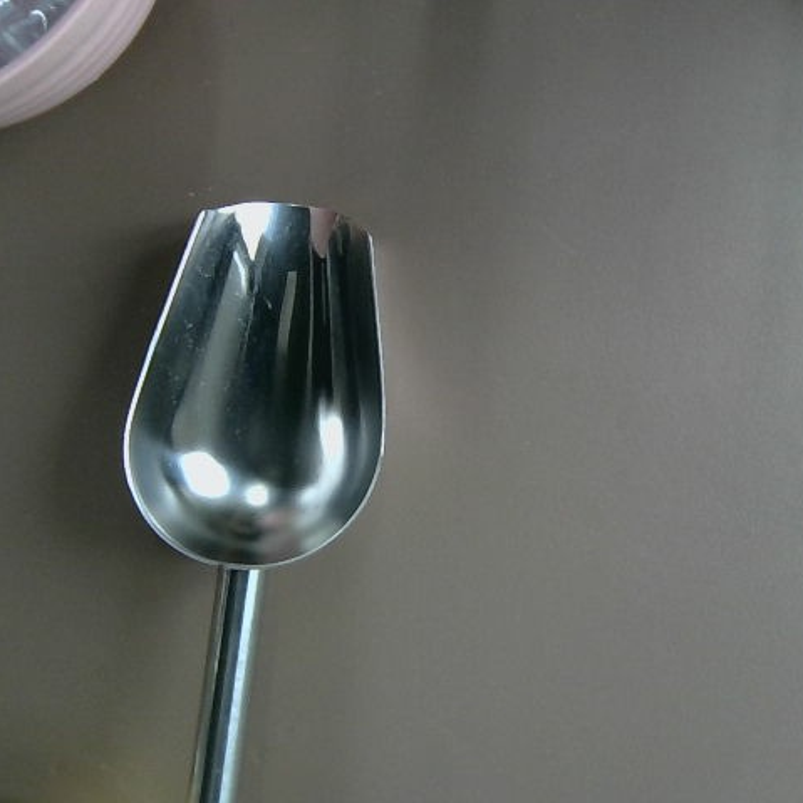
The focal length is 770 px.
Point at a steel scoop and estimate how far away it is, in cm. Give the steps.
Location: (260, 401)
Edges: (134, 502), (364, 502)
Size in pixels = 364 - 134 = 230 px
Actual size ≈ 8.7 cm
Depth = focal length * actual size / size in pixels = 770 * 8.7 / 230 = 29.1 cm
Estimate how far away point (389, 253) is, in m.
0.33
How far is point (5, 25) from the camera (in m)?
0.26
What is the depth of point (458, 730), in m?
0.34
